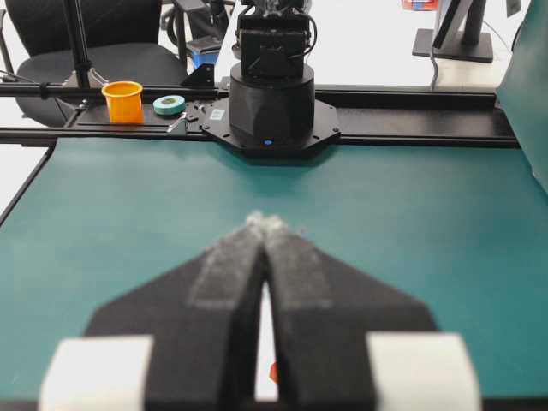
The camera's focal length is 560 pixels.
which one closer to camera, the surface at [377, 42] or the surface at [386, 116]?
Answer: the surface at [386, 116]
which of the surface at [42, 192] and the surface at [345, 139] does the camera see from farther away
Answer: the surface at [345, 139]
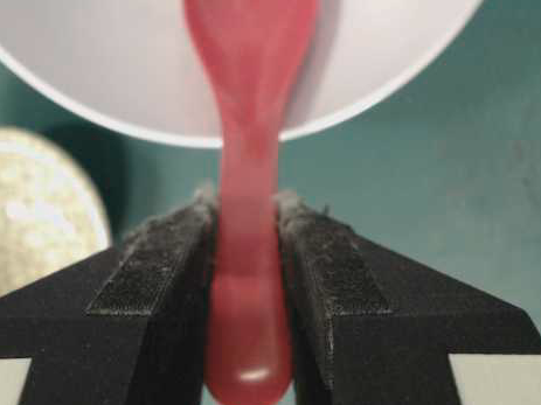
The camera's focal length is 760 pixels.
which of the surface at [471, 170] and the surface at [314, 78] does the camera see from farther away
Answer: the surface at [471, 170]
